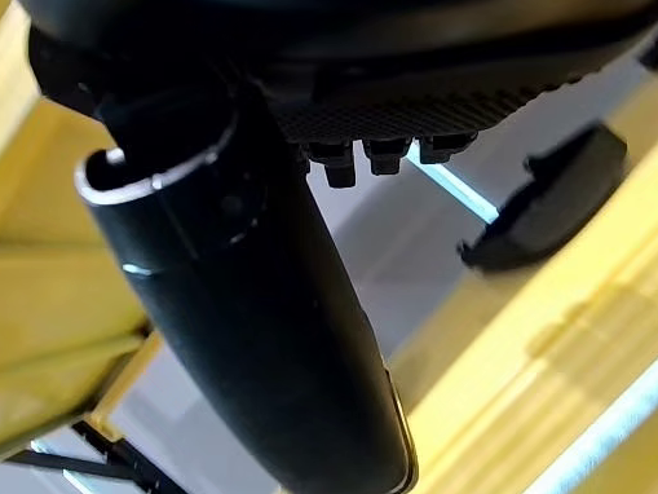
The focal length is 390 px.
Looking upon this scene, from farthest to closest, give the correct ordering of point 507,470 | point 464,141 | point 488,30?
point 507,470 > point 464,141 > point 488,30

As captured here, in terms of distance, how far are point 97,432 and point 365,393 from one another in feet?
2.785

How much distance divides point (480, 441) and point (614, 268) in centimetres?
12.0

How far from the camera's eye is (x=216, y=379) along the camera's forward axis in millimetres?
59

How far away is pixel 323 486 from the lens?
0.071 metres

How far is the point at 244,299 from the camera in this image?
0.171 feet

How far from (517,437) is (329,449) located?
0.613 feet

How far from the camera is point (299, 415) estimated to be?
0.203 feet

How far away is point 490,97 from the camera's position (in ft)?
0.181

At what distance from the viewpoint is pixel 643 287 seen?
7.65 inches

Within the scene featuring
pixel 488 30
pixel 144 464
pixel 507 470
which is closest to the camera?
pixel 488 30

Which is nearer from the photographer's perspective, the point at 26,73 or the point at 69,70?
the point at 69,70

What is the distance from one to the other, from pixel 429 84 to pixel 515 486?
0.230 meters

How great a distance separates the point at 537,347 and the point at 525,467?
0.217ft

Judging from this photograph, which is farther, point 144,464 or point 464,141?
point 144,464

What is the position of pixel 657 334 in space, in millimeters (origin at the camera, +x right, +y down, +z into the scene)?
(170, 45, 191)

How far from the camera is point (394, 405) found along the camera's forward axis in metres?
0.081

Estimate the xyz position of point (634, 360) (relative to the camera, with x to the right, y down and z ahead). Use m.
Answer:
(0.160, 0.059, 0.192)

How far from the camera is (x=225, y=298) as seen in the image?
52 mm

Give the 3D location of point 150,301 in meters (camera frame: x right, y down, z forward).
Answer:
(-0.024, 0.008, 0.055)

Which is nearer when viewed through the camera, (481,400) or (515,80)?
(515,80)

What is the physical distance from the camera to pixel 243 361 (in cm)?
5.6

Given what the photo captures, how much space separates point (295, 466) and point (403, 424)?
0.084 ft
